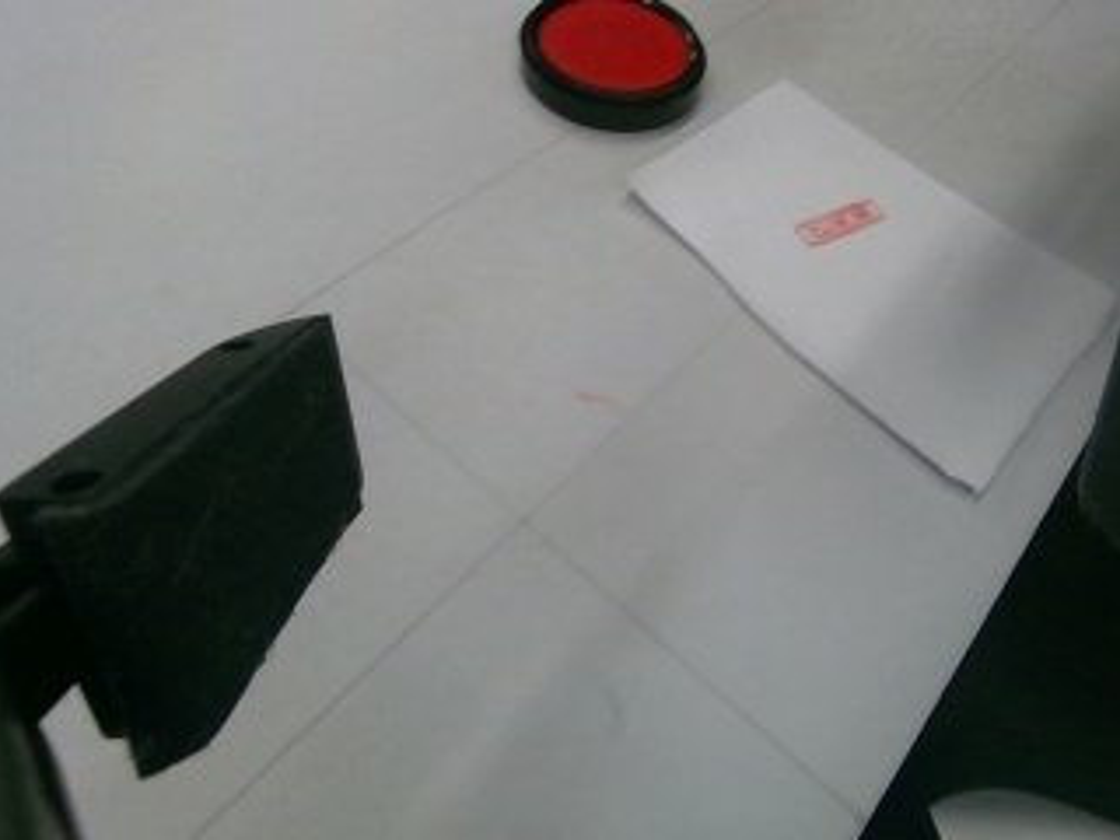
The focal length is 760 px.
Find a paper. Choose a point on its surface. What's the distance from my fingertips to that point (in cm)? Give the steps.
Where the fingertips would meet: pixel (702, 387), depth ~ 10.8 cm
Paper: pixel (908, 299), depth ~ 25.2 cm
Forward = object depth - fingertip depth = 25.2 - 10.8 = 14.4 cm
Right of the fingertips ~ 7.5 cm
Down from the fingertips ~ -3.6 cm
Straight-line distance = sqrt(forward**2 + right**2 + down**2) = sqrt(14.4**2 + 7.5**2 + (-3.6)**2) = 16.6 cm
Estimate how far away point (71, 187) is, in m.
0.223
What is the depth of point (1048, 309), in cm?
26.0
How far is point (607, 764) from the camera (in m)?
0.169
